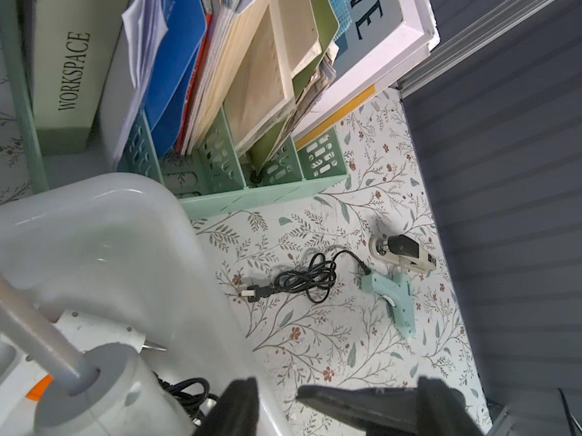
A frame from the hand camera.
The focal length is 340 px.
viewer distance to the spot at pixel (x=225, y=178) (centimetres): 40
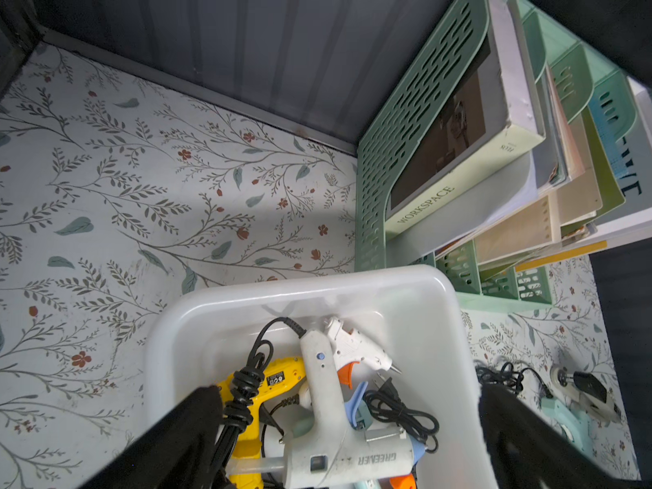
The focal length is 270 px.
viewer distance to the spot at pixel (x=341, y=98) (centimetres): 44
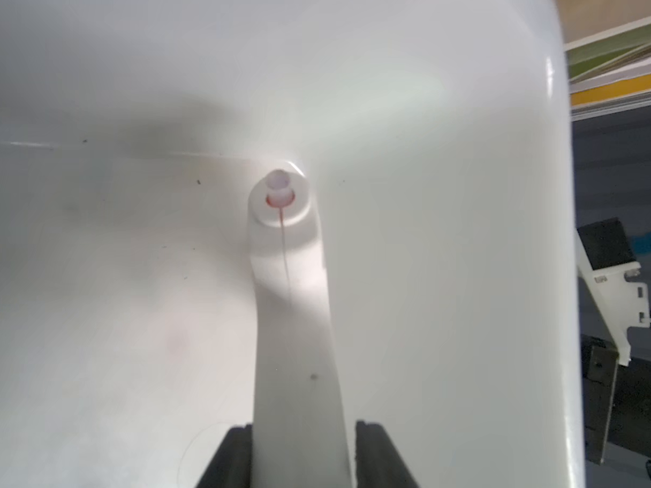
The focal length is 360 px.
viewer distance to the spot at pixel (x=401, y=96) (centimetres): 14
